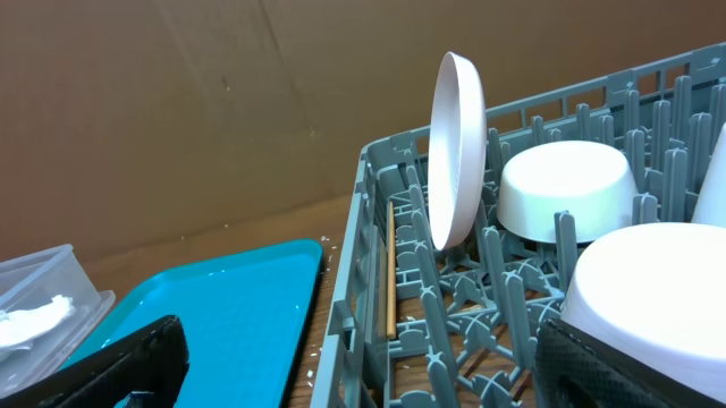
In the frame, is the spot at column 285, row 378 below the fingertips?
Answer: Yes.
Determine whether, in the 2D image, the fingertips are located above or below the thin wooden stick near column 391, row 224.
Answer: The fingertips appear below the thin wooden stick near column 391, row 224 in the 2D image.
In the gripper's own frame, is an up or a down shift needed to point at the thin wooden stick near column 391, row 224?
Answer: You'd move down.
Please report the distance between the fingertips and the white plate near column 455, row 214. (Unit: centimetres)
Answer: I estimate 20.5 centimetres.
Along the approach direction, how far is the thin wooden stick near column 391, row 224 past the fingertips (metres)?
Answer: I'd say 0.341 metres.
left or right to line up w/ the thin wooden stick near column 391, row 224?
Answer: Pretty sure it's right.
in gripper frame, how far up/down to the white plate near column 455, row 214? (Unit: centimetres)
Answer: Shift 5.5 centimetres down.
